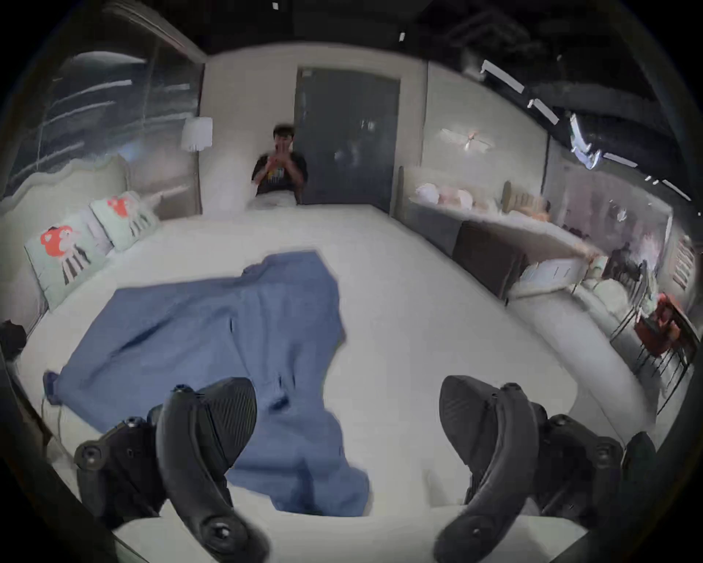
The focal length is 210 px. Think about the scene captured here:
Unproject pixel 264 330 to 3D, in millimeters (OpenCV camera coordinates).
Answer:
(-141, 78, 316)

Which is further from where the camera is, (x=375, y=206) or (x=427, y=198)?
(x=375, y=206)

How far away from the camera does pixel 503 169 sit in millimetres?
2921

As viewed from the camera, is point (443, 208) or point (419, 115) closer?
point (443, 208)

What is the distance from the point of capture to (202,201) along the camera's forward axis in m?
2.31

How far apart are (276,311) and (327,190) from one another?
277.1cm

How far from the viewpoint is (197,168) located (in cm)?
206.0

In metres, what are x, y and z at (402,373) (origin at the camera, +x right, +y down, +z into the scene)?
(0.072, 0.129, 0.273)

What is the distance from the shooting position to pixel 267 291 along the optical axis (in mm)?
407

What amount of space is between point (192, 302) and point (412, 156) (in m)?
3.29

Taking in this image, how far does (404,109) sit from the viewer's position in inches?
90.38

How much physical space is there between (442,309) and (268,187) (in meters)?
1.76

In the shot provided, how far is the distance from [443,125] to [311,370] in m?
3.72

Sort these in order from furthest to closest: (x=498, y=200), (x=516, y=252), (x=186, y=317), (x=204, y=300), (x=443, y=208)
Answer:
(x=498, y=200), (x=443, y=208), (x=516, y=252), (x=204, y=300), (x=186, y=317)

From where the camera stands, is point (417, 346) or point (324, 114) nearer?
point (417, 346)

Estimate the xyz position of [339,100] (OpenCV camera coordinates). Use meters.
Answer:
(-0.168, -2.483, 2.123)

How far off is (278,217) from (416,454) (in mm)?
1157

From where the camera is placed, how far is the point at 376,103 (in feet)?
7.25

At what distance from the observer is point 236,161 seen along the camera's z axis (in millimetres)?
2217

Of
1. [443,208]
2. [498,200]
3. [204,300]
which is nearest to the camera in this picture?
[204,300]

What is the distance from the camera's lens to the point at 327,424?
0.20 metres

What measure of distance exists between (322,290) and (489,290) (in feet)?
4.71

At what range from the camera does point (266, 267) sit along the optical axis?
50.5cm
